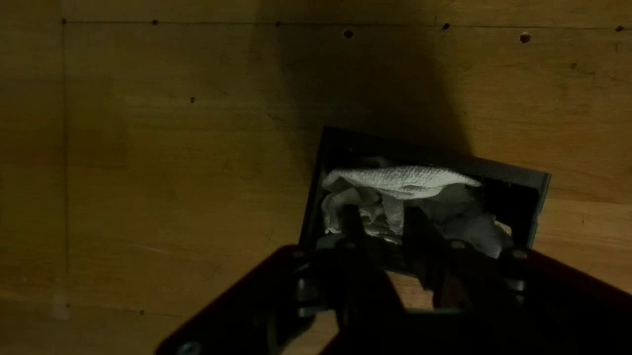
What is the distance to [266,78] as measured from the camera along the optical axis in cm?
35.8

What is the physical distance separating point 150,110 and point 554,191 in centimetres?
40.1

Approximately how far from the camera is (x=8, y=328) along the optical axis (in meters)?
0.411

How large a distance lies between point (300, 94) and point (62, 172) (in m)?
0.270

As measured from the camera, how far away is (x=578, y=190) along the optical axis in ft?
1.080

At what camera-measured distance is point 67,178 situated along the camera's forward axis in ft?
1.280

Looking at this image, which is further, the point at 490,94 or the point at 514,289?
the point at 490,94

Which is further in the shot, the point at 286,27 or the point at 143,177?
the point at 143,177

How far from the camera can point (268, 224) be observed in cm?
36.5

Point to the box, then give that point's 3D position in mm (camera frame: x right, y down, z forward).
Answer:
(494, 169), at (103, -6, 211)

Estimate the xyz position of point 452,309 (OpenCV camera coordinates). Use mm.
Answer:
(37, 36, 99)

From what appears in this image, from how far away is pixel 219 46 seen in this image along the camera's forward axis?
1.187 feet

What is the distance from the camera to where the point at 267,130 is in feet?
1.183

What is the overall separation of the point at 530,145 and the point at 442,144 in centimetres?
7.8

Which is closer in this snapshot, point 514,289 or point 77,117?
point 514,289

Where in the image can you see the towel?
[399, 181]

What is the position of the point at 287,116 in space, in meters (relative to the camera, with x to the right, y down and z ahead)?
(-0.030, -0.062, 0.357)

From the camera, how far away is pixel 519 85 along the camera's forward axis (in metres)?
0.330
